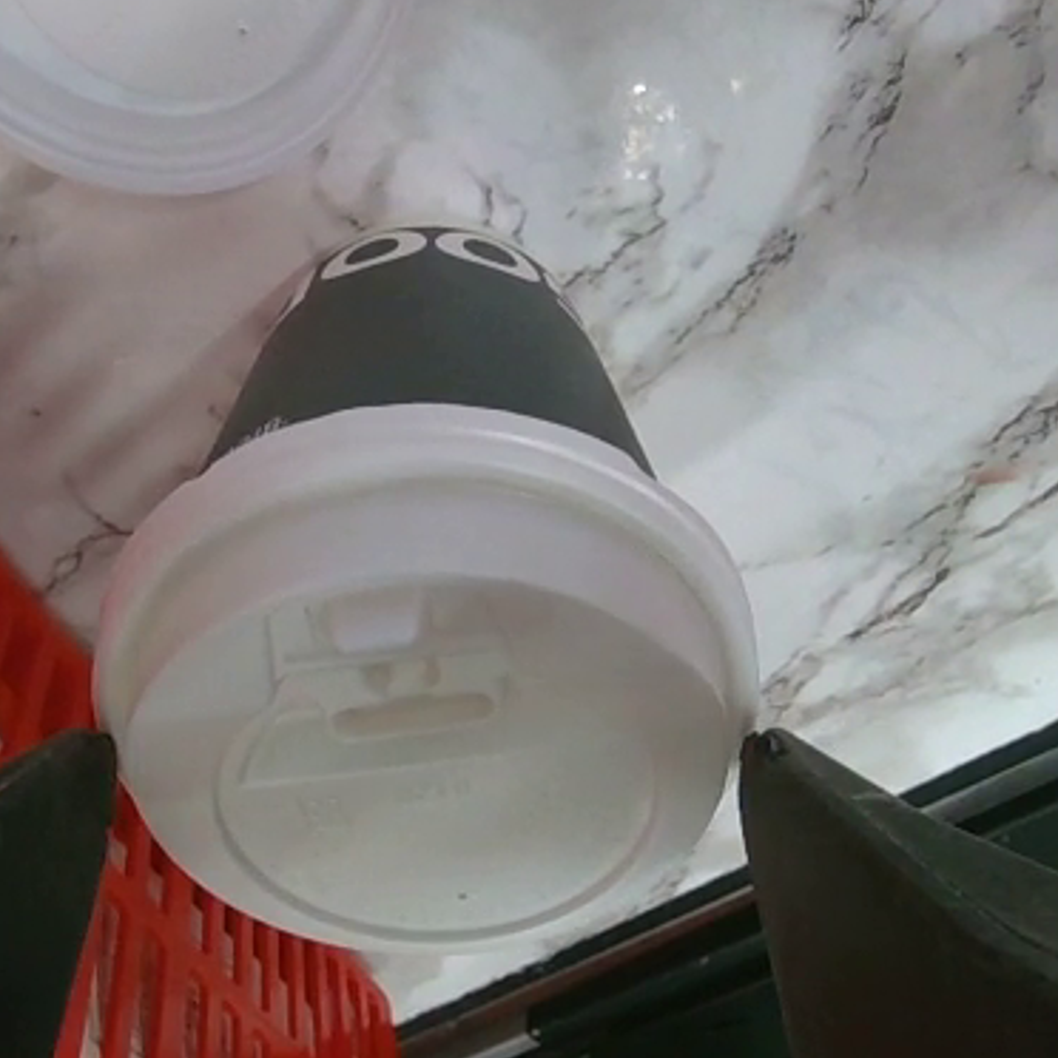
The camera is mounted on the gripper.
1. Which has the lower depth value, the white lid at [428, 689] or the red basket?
the white lid
